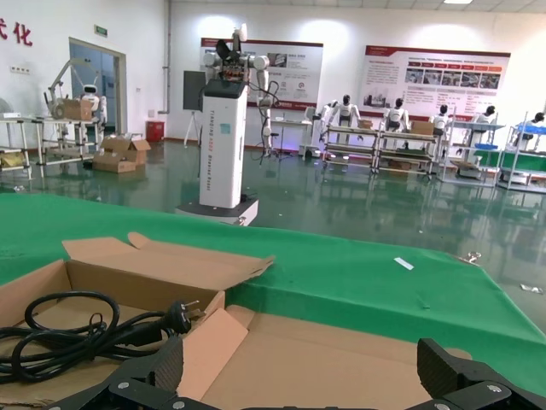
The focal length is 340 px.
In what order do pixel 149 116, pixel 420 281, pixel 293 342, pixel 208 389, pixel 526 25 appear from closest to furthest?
1. pixel 208 389
2. pixel 293 342
3. pixel 420 281
4. pixel 526 25
5. pixel 149 116

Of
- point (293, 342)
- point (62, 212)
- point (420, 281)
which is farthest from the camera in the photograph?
point (62, 212)

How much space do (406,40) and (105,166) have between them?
5320 millimetres

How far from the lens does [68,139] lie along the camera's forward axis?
4930 mm

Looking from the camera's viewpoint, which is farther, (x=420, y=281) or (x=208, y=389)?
(x=420, y=281)

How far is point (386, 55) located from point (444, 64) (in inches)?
38.38

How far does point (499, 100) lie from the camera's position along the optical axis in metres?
5.635

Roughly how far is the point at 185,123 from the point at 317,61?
2895 millimetres

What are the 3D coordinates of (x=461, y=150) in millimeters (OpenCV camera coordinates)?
(3107, -938, 5536)

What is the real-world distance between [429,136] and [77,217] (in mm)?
5564

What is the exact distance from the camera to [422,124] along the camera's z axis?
218.97 inches

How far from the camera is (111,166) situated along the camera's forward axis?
4.663 m

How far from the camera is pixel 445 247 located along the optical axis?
9.376 feet

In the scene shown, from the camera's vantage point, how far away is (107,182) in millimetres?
4093

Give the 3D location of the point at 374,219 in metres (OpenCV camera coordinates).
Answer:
(1.027, 0.125, 3.460)

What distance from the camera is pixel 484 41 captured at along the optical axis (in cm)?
551.3

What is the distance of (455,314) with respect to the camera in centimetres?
50.1

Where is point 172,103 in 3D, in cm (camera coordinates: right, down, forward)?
(-210.2, -212.4, 686.3)

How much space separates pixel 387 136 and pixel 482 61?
208.5 centimetres

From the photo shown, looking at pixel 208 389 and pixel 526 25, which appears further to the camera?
pixel 526 25

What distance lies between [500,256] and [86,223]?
10.061ft

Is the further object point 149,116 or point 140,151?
point 149,116

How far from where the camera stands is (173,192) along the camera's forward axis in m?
3.901
